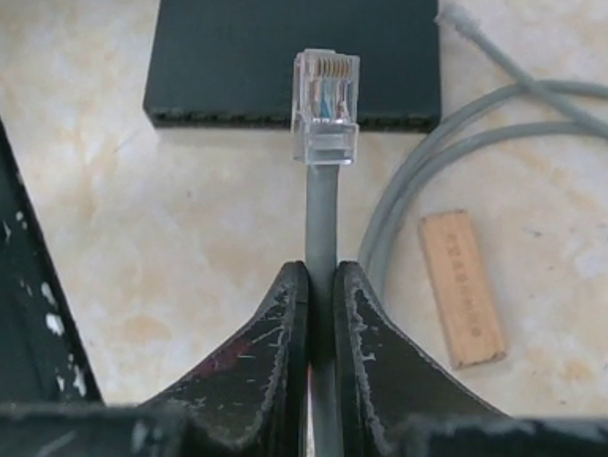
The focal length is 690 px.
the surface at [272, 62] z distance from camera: 369 mm
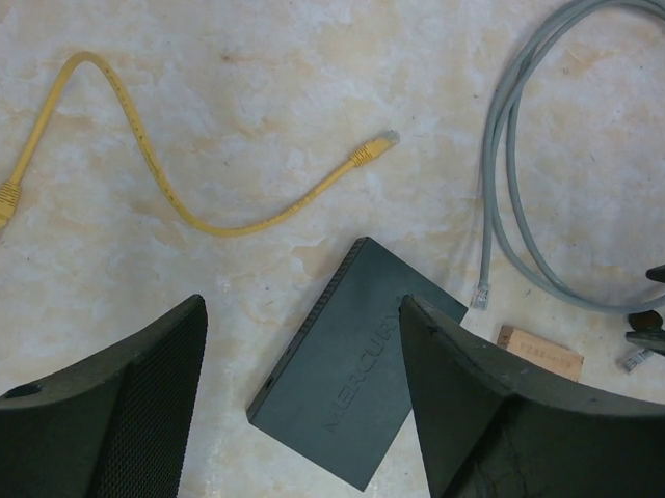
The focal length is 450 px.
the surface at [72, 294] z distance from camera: 301 mm
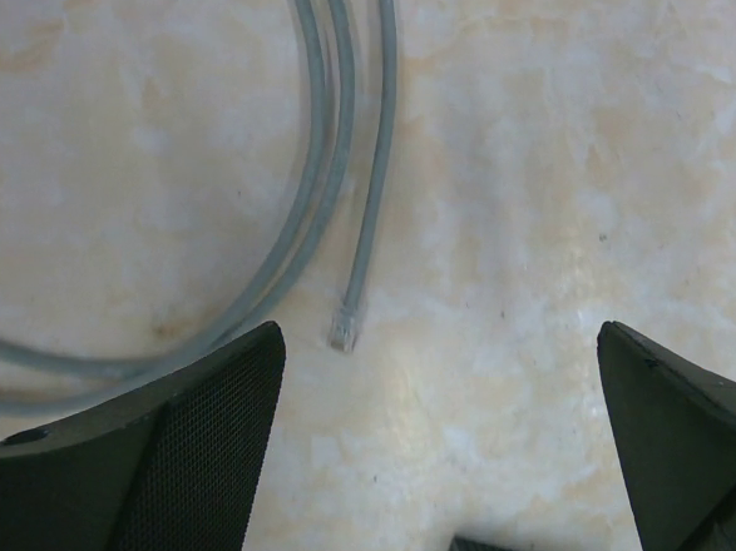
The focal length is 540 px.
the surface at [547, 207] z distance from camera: 257 mm
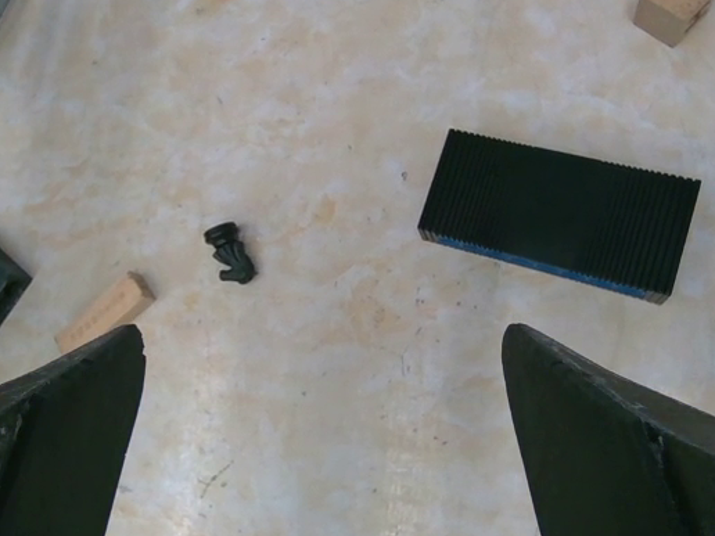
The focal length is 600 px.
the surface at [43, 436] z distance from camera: 95 mm
